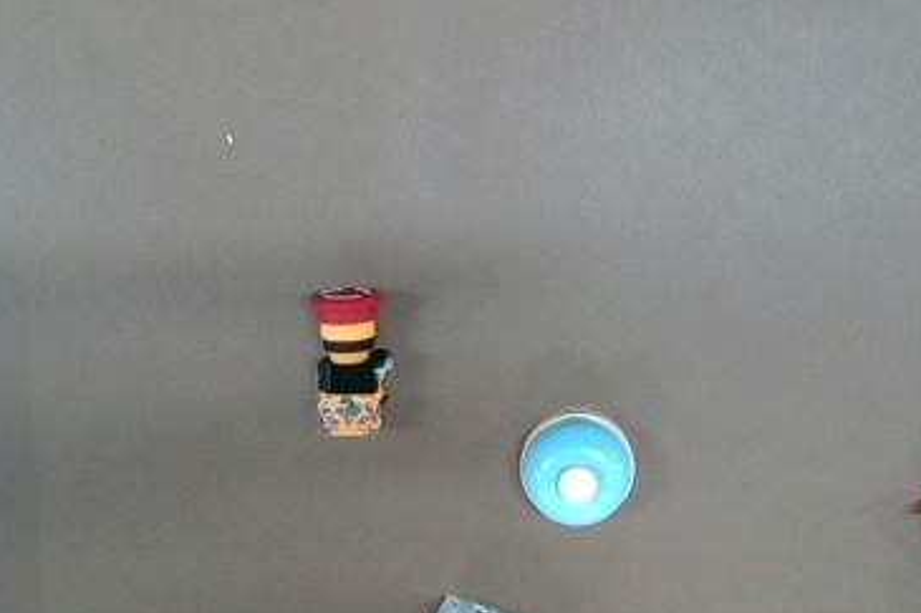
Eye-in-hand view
- Confirm or deny: the light blue dome bell at [576, 465] is wider than 40 millimetres. Answer yes or no.
- yes
- What's the depth to the light blue dome bell at [576, 465]? Tell me briefly.
- 521 millimetres.
